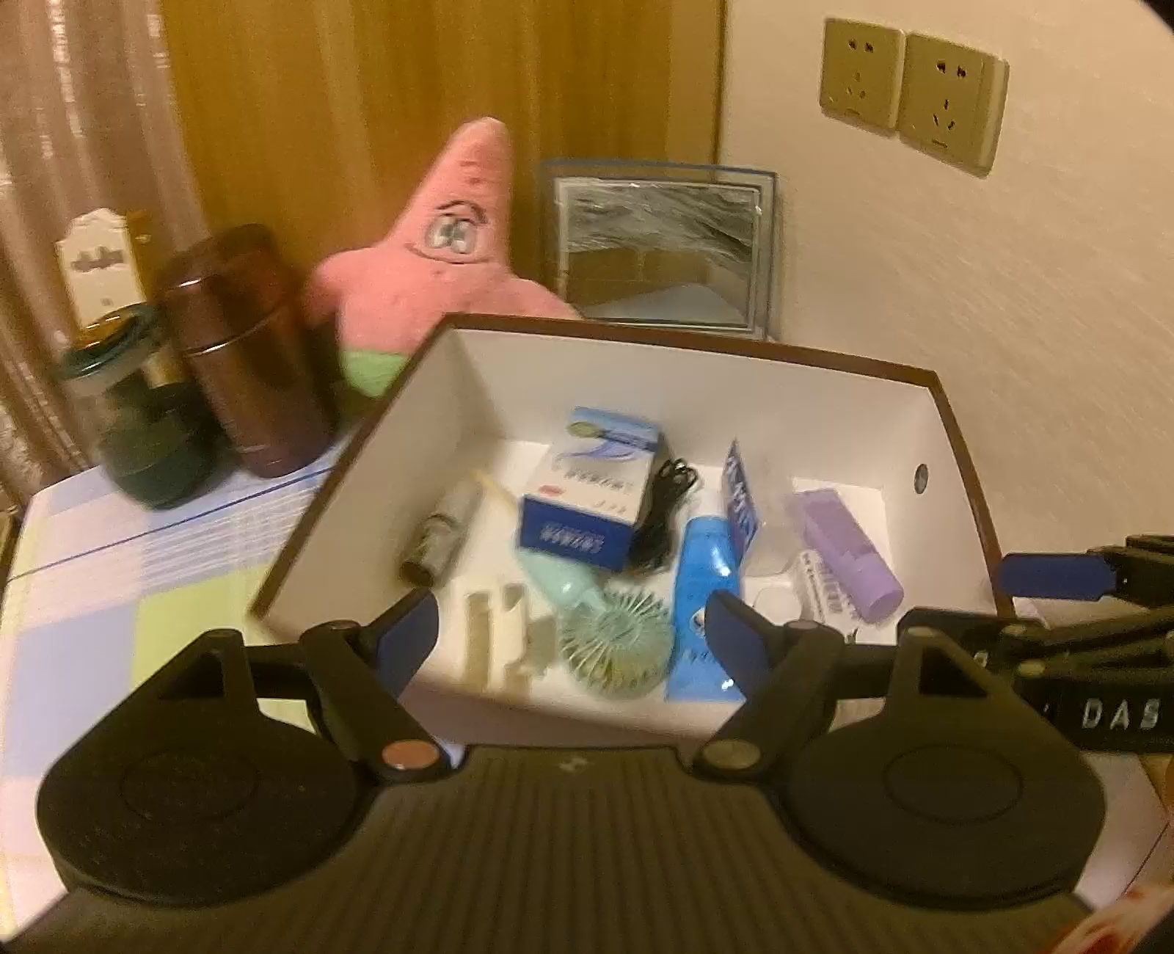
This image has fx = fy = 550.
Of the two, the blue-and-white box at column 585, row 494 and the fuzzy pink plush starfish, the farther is the fuzzy pink plush starfish.
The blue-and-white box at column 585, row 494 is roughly 6.4 cm across.
